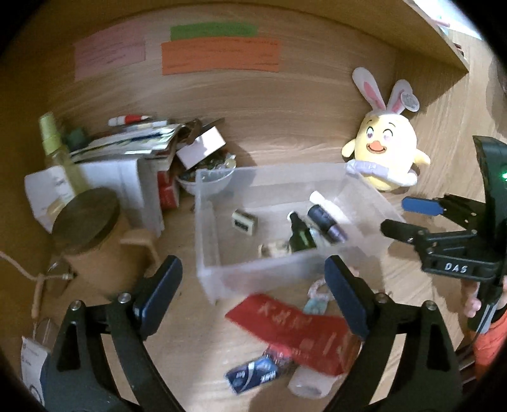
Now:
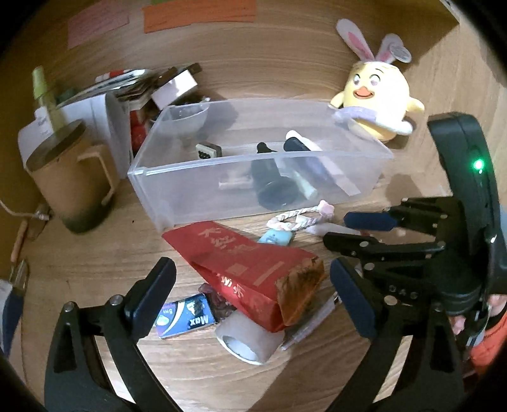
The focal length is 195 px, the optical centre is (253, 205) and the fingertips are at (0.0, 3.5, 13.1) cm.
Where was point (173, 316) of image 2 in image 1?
[246, 376]
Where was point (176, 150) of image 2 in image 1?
[208, 215]
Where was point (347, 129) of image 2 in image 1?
[363, 188]
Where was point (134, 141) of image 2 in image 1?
[161, 201]
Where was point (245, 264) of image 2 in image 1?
[310, 339]
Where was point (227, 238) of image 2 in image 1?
[283, 313]
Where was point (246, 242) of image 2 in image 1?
[299, 315]
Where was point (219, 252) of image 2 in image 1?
[283, 329]
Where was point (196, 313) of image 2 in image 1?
[265, 372]
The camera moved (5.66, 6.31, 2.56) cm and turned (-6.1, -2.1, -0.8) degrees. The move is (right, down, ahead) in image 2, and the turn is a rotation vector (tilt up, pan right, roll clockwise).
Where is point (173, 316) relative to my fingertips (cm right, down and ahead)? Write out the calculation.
Match in image 1: (246, 376)
Lens distortion: too large to triangulate
Depth ≈ 12.1 cm
Right of the camera ≈ -6.1 cm
Down from the camera ≈ 8.4 cm
Offset = (right, down, depth) − fingertips = (-6.1, 8.4, 12.1) − (0.0, 3.5, 13.1) = (-6.1, 4.9, -1.0) cm
Would the fingertips close on that exact spot? no
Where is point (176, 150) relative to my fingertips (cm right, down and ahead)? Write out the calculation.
Match in image 1: (208, 215)
Lens distortion: too large to triangulate
Depth ≈ 26.0 cm
Right of the camera ≈ -11.2 cm
Down from the camera ≈ -8.0 cm
Offset = (right, down, depth) − fingertips = (-11.2, -8.0, 26.0) − (0.0, 3.5, 13.1) = (-11.2, -11.5, 12.9) cm
Would the fingertips close on that exact spot? no
